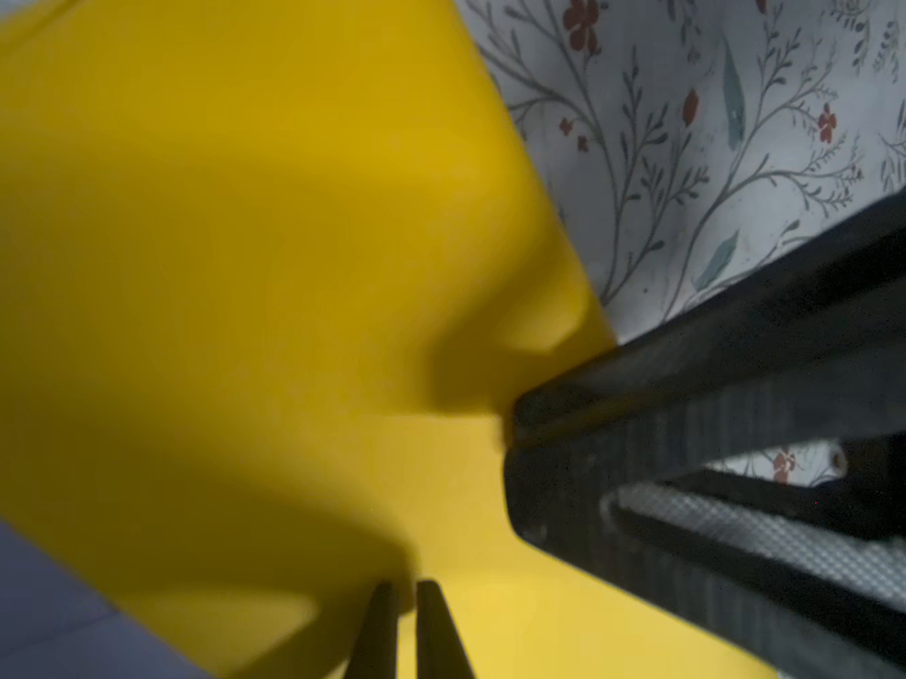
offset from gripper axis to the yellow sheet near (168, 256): 3.6 centimeters to the left, 6.7 centimeters up
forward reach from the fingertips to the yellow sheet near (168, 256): 0.6 centimeters
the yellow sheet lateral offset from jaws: 3.6 centimeters to the left
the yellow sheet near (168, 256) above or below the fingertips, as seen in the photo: above
